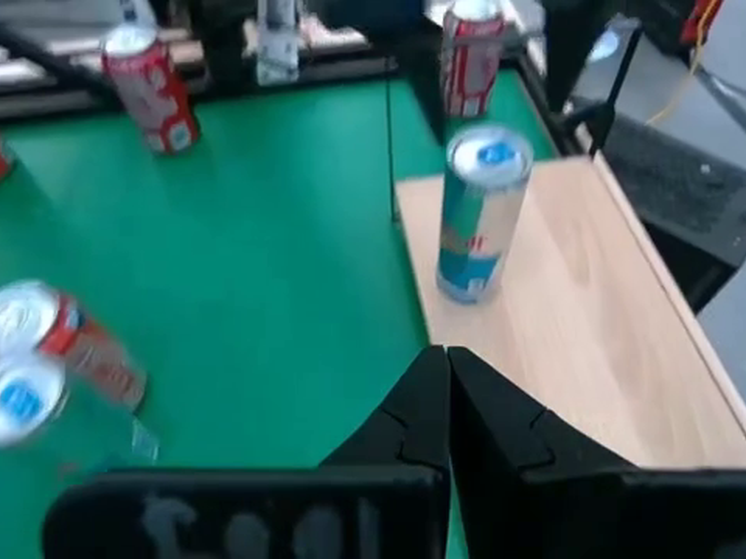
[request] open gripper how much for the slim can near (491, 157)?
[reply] 4.9cm
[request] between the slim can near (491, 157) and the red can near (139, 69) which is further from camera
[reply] the red can
